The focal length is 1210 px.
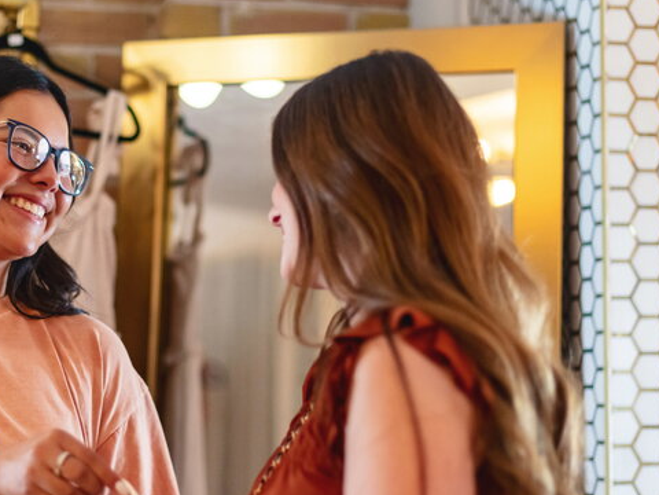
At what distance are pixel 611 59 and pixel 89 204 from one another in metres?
0.97

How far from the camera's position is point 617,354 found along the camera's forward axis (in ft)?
6.88

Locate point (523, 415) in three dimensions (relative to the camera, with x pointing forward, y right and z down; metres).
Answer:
(1.05, 0.17, 0.14)

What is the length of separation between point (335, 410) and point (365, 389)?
8cm

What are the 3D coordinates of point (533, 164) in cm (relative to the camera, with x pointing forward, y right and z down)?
(223, 37, -15)

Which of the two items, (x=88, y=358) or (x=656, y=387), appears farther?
(x=656, y=387)

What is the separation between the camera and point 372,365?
1.05 m

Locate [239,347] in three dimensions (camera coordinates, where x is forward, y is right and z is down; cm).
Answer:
(235, -17, 19)

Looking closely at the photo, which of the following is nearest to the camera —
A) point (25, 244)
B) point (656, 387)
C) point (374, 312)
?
point (374, 312)

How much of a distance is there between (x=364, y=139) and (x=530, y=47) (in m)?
1.18

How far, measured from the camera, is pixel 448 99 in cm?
119

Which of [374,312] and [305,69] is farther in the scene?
[305,69]

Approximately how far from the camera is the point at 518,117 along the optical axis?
2.24 meters

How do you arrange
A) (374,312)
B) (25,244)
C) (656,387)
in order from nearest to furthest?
(374,312)
(25,244)
(656,387)

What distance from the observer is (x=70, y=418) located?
5.11ft

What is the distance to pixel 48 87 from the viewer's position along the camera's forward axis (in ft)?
5.45

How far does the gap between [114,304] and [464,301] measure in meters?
1.39

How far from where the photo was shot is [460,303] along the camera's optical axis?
1.09 meters

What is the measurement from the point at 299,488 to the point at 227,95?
4.42 feet

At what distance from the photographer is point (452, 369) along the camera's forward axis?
104 centimetres

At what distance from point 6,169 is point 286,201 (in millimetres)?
508

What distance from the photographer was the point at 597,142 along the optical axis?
2.14 meters

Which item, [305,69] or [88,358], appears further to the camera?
[305,69]
